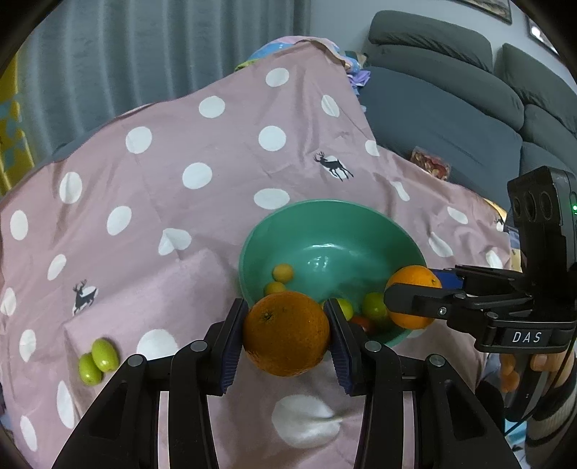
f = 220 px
Q: By how much does the camera's distance to the green bowl near [332, 253] exceed its distance to the spot at [224, 273]? Report lengths in centimetres. Answer in JSON.
A: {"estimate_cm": 5.1}
Q: Check whether the distance from the camera to the foreground cloth near [180, 202] is below 61 centimeters. Answer in JSON.
A: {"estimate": true}
Q: What's the depth to the spot at [288, 303]? Report lengths in centimetres. Answer in JSON.
A: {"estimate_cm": 9.7}
Q: As seen in the photo, which lies farther from the camera: the spot at [198, 73] or the spot at [133, 109]? Answer in JSON.
A: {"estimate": "spot at [198, 73]"}
Q: Which one is more distant from the lens: the spot at [158, 262] or the spot at [445, 314]? Answer in JSON.
A: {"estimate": "spot at [158, 262]"}
